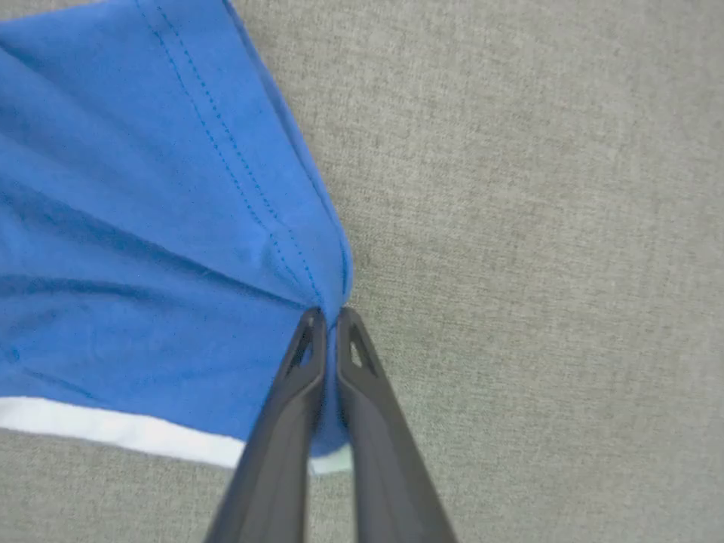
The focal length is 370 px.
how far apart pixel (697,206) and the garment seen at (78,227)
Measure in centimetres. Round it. 23 cm
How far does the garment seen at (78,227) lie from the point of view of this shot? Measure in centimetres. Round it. 10 cm
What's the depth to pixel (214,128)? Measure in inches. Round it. 4 in
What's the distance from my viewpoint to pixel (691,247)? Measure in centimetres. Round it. 16 cm
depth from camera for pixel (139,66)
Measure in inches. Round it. 4 in
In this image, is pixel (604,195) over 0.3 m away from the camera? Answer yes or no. no
